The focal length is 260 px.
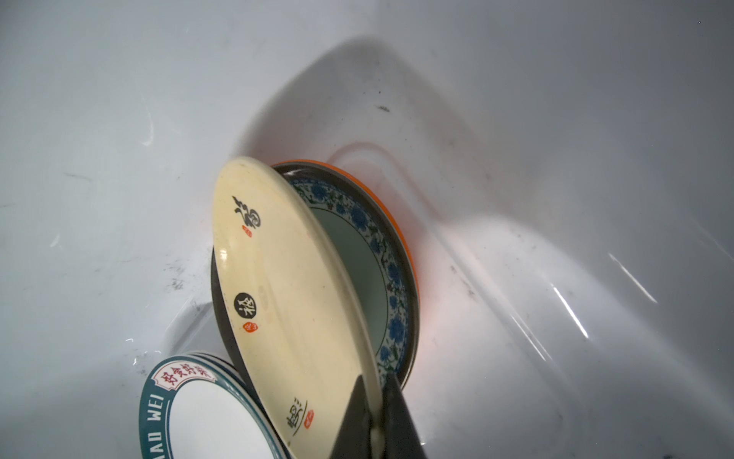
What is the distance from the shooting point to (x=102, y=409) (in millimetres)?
241

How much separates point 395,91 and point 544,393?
0.160 meters

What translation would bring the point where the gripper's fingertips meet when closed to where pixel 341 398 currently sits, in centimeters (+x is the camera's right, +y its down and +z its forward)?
(-1.4, 2.0, 2.7)

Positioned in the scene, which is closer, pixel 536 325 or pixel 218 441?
pixel 536 325

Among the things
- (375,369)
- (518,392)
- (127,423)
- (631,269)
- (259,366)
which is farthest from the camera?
(127,423)

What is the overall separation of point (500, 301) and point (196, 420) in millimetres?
257

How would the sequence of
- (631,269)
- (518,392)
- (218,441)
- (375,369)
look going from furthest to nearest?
(218,441), (518,392), (631,269), (375,369)

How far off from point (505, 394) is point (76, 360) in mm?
342

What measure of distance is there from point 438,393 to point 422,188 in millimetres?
108

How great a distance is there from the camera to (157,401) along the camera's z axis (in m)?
0.222

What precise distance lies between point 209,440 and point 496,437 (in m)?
0.224

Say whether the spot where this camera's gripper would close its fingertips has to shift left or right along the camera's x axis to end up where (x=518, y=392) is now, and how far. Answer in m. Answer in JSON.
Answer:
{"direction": "right", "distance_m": 0.074}

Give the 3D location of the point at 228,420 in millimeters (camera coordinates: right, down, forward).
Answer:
(-114, 132, 200)

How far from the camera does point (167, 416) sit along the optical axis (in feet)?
0.739

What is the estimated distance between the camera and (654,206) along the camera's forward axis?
0.103 m

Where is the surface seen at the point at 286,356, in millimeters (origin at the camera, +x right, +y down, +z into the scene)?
(-54, 68, 158)

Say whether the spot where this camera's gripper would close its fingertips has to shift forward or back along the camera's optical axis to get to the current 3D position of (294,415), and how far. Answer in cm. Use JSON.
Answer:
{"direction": "forward", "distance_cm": 5.3}

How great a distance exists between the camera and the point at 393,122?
0.138m

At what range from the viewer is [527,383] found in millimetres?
128

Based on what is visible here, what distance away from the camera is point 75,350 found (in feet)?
0.733

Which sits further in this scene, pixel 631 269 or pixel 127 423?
pixel 127 423

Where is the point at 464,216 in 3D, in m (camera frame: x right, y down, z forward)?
(0.046, -0.010, 0.131)

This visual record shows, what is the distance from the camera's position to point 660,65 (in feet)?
0.323

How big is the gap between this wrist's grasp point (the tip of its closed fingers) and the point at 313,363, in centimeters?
5.6

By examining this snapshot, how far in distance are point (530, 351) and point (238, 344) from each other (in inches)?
6.86

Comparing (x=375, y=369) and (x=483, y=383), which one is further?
(x=483, y=383)

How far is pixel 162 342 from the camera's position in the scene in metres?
0.243
